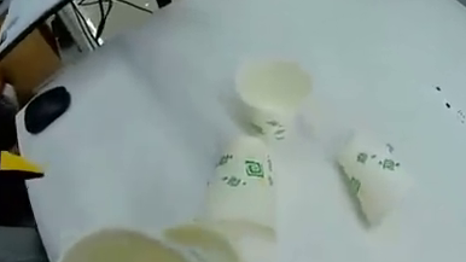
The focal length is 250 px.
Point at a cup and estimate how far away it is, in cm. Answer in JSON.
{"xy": [273, 88], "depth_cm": 23.1}
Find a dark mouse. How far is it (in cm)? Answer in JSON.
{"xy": [42, 111], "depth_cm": 33.7}
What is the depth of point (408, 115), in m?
0.285
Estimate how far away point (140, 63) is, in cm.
37.6
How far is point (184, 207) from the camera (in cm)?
26.7
